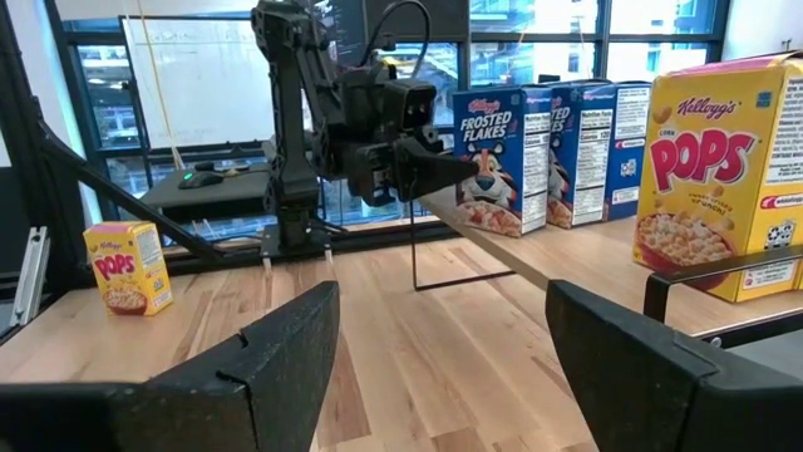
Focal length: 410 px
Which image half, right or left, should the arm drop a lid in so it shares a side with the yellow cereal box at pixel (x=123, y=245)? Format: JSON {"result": "left"}
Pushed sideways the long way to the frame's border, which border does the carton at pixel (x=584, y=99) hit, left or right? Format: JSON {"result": "left"}
